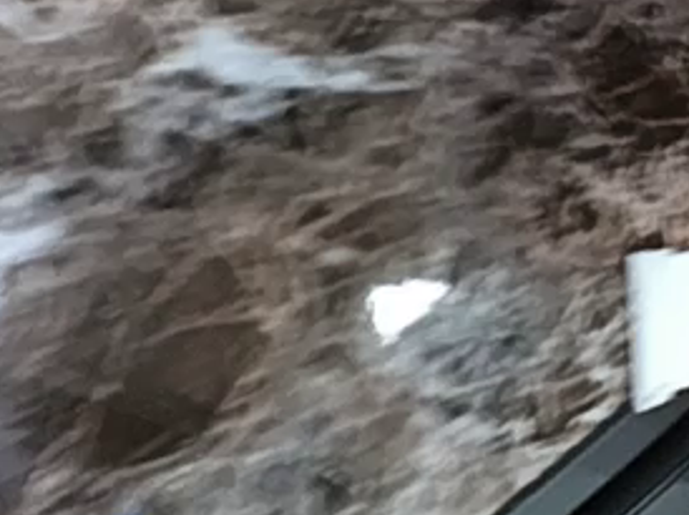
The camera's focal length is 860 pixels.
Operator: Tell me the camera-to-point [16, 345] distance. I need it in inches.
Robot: The camera is 4.9 inches from point [16, 345].
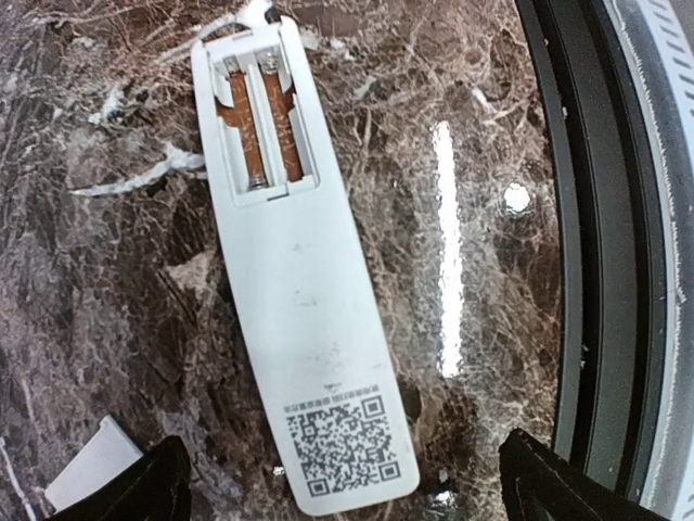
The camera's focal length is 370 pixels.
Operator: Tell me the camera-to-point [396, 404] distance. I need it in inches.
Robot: The camera is 3.5 inches from point [396, 404].
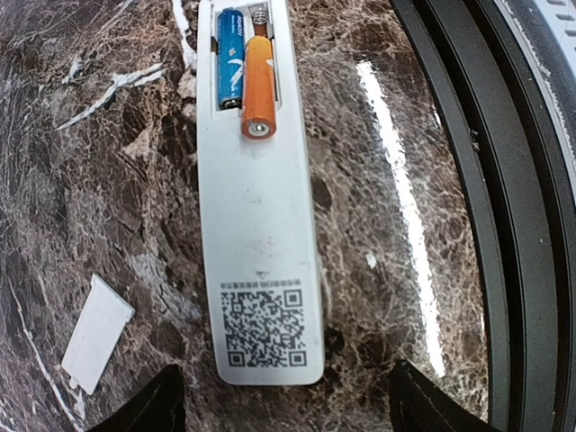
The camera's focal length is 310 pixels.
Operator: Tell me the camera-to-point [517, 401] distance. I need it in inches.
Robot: The camera is 3.6 inches from point [517, 401].
